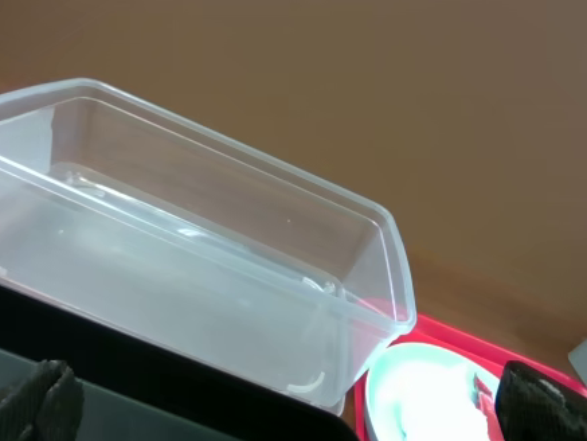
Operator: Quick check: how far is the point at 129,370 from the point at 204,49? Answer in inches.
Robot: I get 16.9 inches.
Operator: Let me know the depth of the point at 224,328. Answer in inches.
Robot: That's 11.1 inches.
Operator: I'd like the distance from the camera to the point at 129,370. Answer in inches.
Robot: It's about 10.1 inches away.
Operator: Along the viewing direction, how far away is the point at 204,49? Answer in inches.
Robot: Depth: 21.9 inches.
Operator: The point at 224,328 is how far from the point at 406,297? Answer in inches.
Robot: 4.8 inches or so.
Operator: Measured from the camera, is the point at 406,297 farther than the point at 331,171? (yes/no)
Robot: No
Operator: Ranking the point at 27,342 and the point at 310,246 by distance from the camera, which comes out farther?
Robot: the point at 310,246
